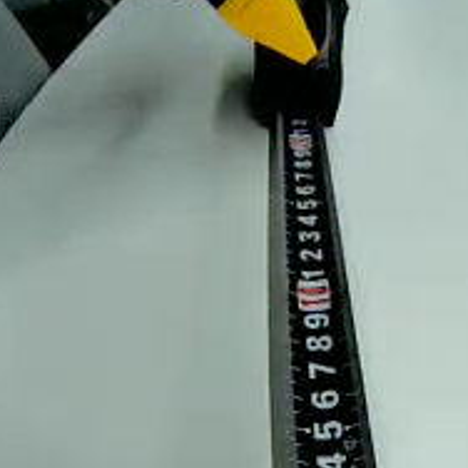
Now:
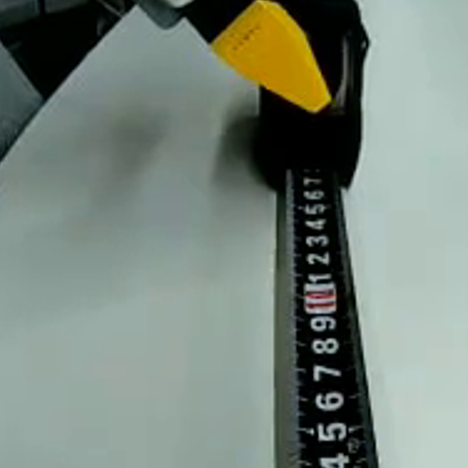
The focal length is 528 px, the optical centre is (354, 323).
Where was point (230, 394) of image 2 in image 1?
[231, 292]
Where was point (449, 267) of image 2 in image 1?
[420, 195]
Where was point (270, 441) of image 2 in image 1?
[265, 327]
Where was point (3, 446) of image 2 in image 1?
[26, 346]
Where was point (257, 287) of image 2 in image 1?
[253, 211]
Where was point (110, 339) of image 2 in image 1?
[125, 255]
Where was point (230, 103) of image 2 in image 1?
[225, 71]
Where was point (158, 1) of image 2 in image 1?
out of view
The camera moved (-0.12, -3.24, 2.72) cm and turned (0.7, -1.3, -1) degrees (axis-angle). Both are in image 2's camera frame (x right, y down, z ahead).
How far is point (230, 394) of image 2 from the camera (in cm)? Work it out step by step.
In image 1: (231, 292)
Lens distortion: small
Without the rotation = (231, 292) rotated by (-0.7, 1.3, 1) degrees = (244, 297)
Shift in y = 297 - 394 = -97 px
Pixels from centre = 297 - 323 = -26 px
Depth = (focal length · move down - pixels from centre · move ahead) / shift = (528 · (-3.24) - (-26) · 2.72) / (-97) = (-1710.72 - (-70.72)) / (-97) = -1640 / (-97) = 16.9 cm
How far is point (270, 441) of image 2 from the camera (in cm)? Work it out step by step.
In image 1: (265, 327)
Lens distortion: small
Without the rotation = (265, 327) rotated by (-0.7, 1.3, 1) degrees = (277, 332)
Shift in y = 332 - 441 = -109 px
Pixels from centre = 332 - 323 = 9 px
Depth = (focal length · move down - pixels from centre · move ahead) / shift = (528 · (-3.24) - 9 · 2.72) / (-109) = (-1710.72 - 24.48) / (-109) = -1735.2 / (-109) = 15.9 cm
